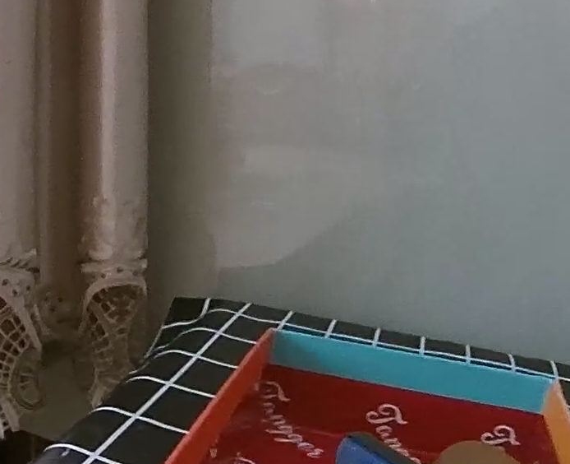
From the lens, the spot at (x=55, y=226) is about 533 mm away.
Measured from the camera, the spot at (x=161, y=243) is 597 mm away.
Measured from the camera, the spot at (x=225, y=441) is 274 mm away.
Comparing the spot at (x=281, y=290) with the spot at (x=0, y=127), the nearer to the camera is the spot at (x=0, y=127).
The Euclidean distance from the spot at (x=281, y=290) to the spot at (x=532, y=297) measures 232 mm.
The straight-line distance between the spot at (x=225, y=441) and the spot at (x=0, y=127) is 326 mm.
